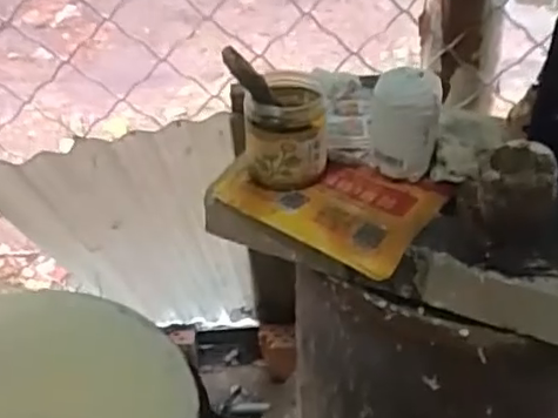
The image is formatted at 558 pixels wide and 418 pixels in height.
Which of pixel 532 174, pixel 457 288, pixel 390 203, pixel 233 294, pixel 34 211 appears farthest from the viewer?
pixel 233 294

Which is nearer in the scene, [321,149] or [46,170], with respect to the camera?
[321,149]

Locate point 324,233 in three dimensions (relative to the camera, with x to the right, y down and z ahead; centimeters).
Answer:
(4.5, 2.3, 68.4)

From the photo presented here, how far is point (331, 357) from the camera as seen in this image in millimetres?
785

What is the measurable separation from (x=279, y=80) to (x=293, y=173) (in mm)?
102

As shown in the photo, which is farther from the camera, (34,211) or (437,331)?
(34,211)

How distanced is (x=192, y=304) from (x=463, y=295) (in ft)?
3.61

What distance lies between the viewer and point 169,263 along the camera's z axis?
1.42m

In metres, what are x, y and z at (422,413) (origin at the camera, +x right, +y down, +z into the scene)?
(0.152, 0.218, 0.742)

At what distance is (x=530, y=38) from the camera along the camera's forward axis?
1.39m

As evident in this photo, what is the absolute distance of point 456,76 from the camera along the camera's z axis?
145.6cm

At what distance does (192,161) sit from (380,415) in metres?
0.45

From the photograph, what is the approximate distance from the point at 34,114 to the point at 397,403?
2191mm

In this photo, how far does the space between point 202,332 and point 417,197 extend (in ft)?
3.70

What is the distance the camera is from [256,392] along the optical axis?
1.62 meters

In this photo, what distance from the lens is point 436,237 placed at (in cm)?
65.3

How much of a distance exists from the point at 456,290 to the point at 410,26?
0.87 m

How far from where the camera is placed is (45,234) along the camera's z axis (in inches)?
46.47

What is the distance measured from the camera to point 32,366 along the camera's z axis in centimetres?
71.1

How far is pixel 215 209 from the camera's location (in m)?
0.73

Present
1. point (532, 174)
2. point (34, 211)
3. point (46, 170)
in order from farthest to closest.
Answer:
1. point (34, 211)
2. point (46, 170)
3. point (532, 174)

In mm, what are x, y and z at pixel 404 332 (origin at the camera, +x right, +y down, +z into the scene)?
(122, 121, 680)

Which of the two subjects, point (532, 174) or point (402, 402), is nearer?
point (532, 174)
